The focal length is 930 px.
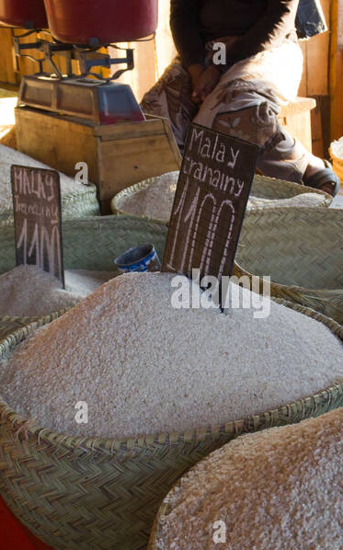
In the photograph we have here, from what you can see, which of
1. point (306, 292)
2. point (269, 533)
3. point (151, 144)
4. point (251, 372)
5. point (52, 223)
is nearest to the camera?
point (269, 533)

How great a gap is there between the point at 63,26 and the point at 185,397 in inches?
54.5

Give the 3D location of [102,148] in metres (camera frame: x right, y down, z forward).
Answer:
(-0.15, -0.27, 2.01)

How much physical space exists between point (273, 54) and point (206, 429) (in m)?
2.28

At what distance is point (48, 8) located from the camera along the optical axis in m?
2.15

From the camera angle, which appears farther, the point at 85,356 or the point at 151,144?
the point at 151,144

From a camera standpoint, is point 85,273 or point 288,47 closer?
point 85,273

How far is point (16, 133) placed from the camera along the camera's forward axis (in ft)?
8.75

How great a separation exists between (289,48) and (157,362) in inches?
91.5

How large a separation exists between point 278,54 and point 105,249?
1.58 meters

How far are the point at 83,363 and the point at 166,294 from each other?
13 cm

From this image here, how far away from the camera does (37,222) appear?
1401 millimetres

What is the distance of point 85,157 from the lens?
2081 millimetres

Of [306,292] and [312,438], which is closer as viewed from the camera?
[312,438]

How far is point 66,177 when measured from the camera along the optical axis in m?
2.01

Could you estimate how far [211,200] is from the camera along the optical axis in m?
1.01

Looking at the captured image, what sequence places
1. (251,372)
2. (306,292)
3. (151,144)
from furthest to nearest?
(151,144) > (306,292) > (251,372)

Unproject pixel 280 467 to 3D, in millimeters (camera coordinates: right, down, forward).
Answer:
(84, 150, 710)

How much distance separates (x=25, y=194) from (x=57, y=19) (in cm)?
83

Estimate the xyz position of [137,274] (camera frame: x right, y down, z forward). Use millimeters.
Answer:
(-39, 0, 1083)

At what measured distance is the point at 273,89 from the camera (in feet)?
9.27

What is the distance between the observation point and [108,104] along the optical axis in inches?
82.6

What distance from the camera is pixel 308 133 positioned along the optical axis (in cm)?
435
